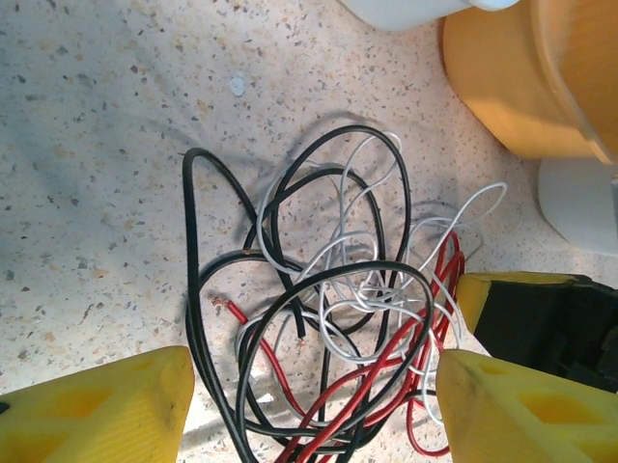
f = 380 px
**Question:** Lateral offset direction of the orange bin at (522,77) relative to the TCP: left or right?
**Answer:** Right.

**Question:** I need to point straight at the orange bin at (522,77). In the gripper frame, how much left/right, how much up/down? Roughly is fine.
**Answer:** Right 11 cm, then up 6 cm.

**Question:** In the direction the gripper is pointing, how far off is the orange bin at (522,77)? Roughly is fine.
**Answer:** 15 cm.

